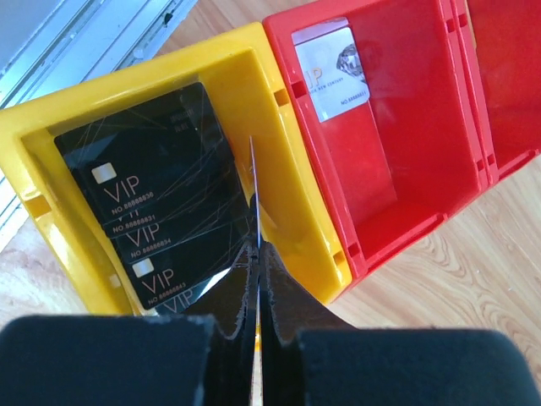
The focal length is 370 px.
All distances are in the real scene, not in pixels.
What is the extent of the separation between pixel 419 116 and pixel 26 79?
0.26 meters

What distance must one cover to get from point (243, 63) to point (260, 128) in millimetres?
33

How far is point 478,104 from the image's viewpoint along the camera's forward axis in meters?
0.23

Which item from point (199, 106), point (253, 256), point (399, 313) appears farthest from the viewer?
point (399, 313)

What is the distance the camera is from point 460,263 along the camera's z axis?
365 millimetres

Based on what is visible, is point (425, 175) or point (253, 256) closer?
point (253, 256)

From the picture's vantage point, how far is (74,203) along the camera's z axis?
190 millimetres

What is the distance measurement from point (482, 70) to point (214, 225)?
0.27 metres

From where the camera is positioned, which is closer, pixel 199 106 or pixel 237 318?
pixel 237 318

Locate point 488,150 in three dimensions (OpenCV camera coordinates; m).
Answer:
(0.141, -0.034, 0.239)

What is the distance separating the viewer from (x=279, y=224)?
0.23 m

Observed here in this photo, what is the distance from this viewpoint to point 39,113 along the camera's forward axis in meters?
0.13

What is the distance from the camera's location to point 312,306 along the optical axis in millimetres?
85

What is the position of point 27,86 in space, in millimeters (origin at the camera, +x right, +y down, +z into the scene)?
(-154, -74, 226)

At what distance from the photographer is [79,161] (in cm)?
19.7

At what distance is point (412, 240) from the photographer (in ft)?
0.88

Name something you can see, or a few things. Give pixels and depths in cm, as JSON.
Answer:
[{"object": "yellow bin", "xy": [151, 68], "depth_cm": 14.6}, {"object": "adjoining red bin", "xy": [421, 169], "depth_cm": 27.5}]

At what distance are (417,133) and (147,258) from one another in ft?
0.67
